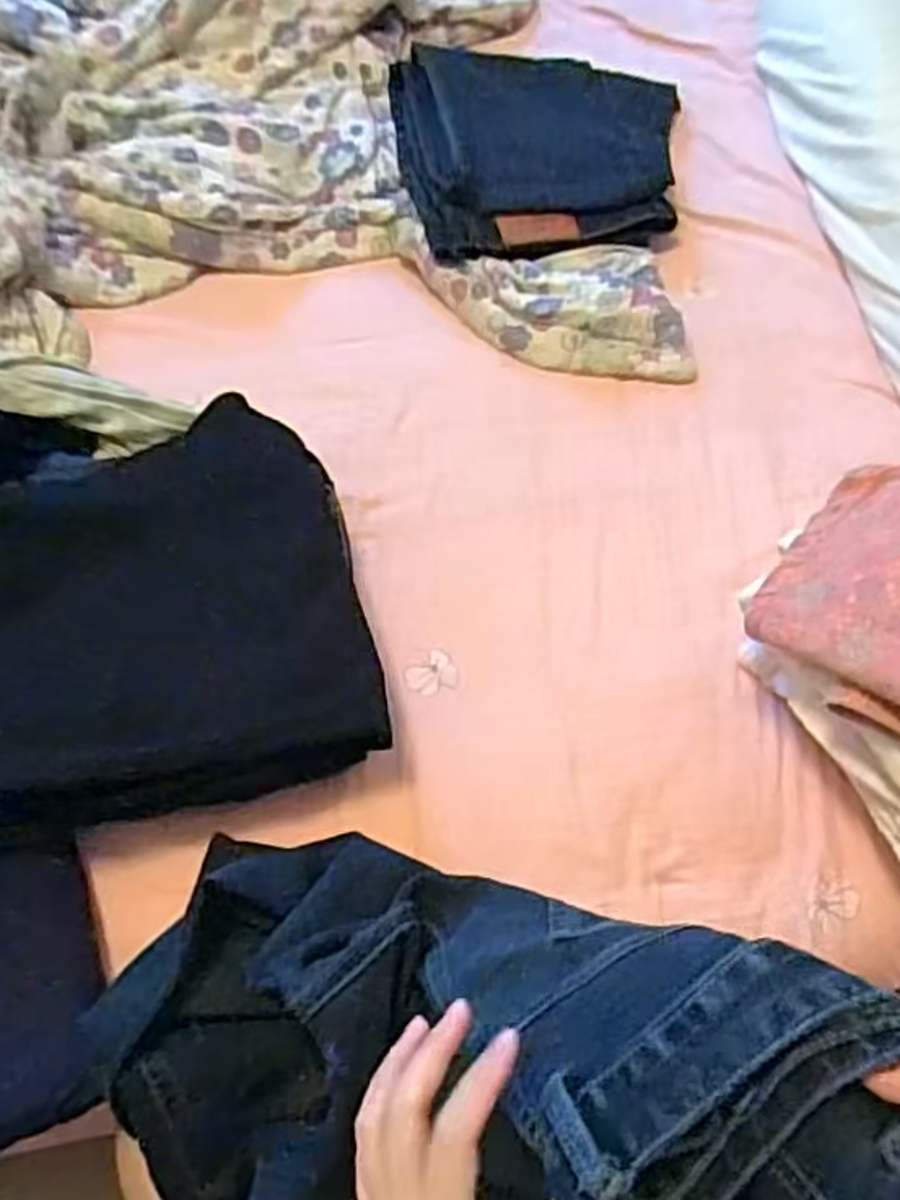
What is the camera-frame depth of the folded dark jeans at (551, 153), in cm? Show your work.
Edge pixels: (390, 109), (679, 109)
Real size across the line of sight ≈ 27.5 cm
Size in the image = 679 - 390 = 289 px
Focal length ≈ 950 px
Depth = focal length · real size / size in the image = 950 · 27.5 / 289 = 90.4 cm
